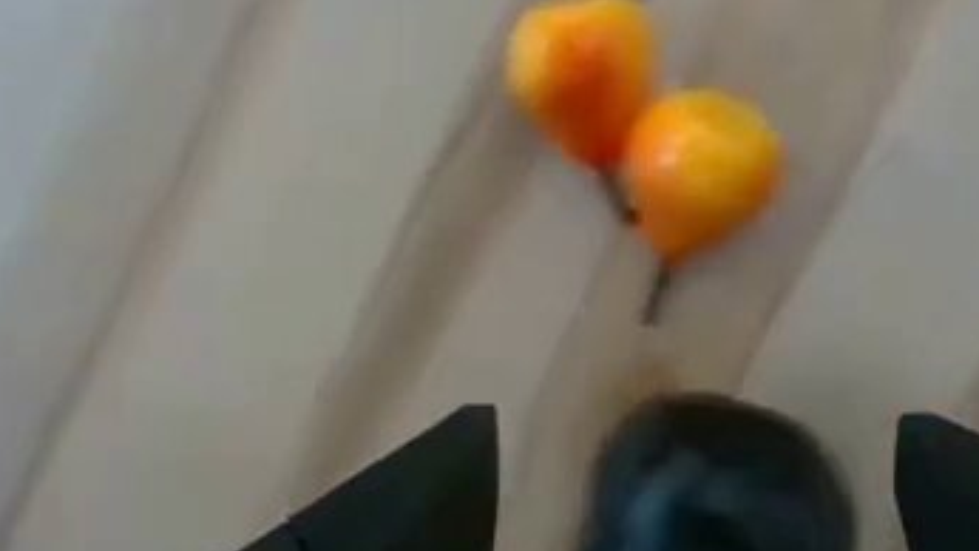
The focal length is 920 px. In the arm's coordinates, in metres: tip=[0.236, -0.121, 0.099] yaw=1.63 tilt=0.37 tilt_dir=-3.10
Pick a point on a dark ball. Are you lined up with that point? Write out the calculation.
Dark ball: pixel (716, 532)
Where the gripper would land: (667, 394)
Gap right in the picture ≈ 0.007 m
Gap up in the picture ≈ -0.021 m
Picture right, in the arm's axes = (cos(yaw), sin(yaw)) = (cos(1.63), sin(1.63)) = (-0.059, 0.998)
Picture up, in the arm's axes = (-sin(yaw), cos(yaw)) = (-0.998, -0.059)
Move = gap right · picture right + gap up · picture up = 0.007 · (-0.059, 0.998) + (-0.021) · (-0.998, -0.059) = (0.021, 0.008) m
Goal = tip + move = (0.236, -0.121) + (0.021, 0.008) = (0.257, -0.113) m
Distance to move = √(0.021² + 0.008²) = 0.022 m
Lined up (within 0.02 m)? 0.022 ≥ 0.02, so no
